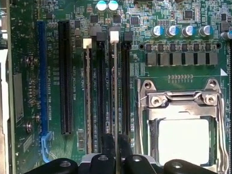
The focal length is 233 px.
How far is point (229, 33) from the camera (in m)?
0.189
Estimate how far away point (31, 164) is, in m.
0.153
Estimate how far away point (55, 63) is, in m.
0.190
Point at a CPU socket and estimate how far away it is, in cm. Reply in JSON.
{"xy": [181, 127], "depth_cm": 19.0}
